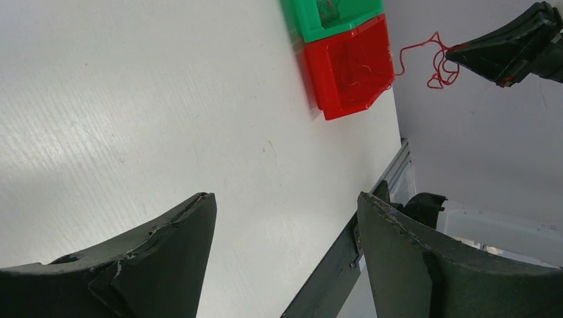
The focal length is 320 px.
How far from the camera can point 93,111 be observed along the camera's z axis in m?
0.260

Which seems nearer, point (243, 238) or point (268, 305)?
point (243, 238)

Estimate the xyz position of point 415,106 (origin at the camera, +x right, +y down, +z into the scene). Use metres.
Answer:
(0.351, -0.137, 0.827)

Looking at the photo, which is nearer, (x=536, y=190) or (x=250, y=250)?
(x=250, y=250)

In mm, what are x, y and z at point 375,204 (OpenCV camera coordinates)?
(36, 17, 121)

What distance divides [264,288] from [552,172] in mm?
746

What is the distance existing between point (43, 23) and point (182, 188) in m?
0.174

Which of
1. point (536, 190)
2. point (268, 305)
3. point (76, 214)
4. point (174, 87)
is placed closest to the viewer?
point (76, 214)

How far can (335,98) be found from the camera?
1.599 feet

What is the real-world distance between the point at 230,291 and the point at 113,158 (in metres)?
0.209

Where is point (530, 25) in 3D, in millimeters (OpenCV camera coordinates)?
(329, -177, 409)

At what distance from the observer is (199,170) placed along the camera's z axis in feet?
1.125

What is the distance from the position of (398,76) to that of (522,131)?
314mm

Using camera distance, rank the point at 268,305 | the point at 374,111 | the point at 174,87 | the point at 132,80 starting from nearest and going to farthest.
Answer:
the point at 132,80, the point at 174,87, the point at 268,305, the point at 374,111

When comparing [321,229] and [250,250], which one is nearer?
[250,250]

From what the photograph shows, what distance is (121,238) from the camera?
0.090m

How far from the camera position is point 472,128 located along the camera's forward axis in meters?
0.781

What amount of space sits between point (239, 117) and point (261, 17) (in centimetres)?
13.8

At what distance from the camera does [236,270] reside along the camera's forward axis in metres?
0.387

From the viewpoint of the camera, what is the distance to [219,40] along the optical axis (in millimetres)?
361

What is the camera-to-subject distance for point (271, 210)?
1.434ft

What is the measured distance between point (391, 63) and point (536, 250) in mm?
381

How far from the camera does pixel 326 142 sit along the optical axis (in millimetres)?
548
